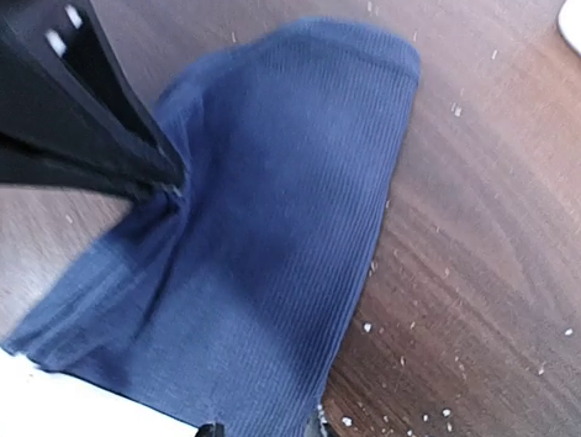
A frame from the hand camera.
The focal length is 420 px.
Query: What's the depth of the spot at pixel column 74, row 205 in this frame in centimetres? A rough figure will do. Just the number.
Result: 19
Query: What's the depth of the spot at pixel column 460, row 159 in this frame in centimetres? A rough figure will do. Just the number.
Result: 20
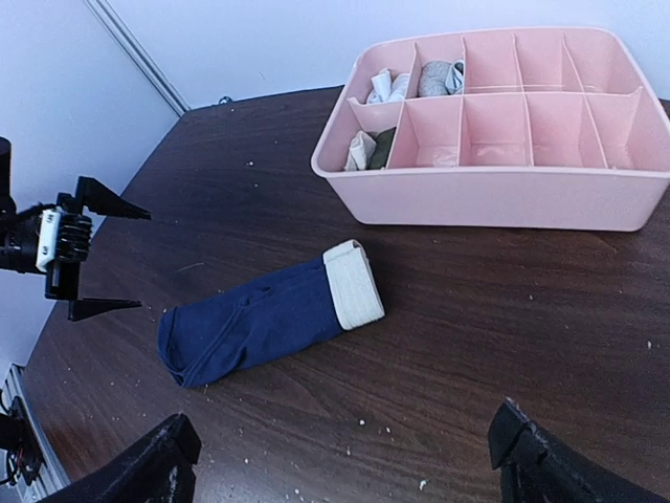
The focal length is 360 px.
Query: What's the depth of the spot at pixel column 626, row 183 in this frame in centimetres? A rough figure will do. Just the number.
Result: 19
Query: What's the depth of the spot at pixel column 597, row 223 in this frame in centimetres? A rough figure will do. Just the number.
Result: 24
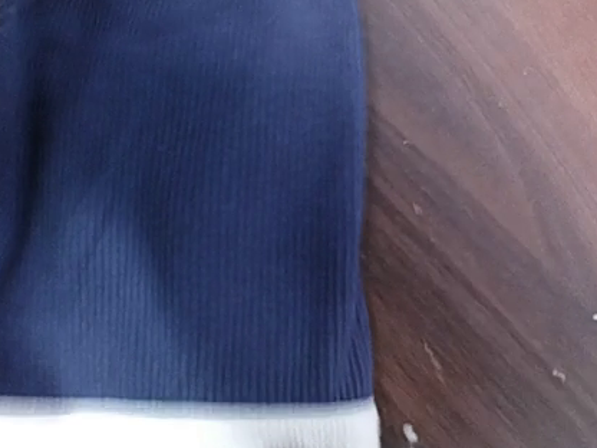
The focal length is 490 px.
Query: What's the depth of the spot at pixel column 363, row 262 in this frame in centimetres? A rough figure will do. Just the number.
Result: 13
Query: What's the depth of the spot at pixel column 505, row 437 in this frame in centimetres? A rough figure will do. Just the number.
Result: 13
